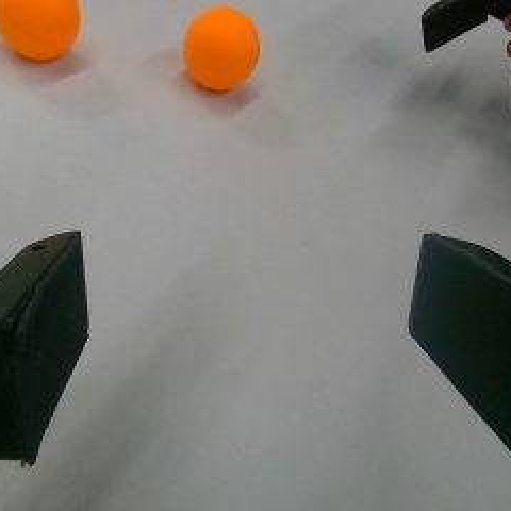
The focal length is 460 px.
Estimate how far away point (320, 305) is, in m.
0.183
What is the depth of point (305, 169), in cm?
23.2
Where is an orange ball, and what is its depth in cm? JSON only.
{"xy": [222, 35], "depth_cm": 22.6}
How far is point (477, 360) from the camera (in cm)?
8.1
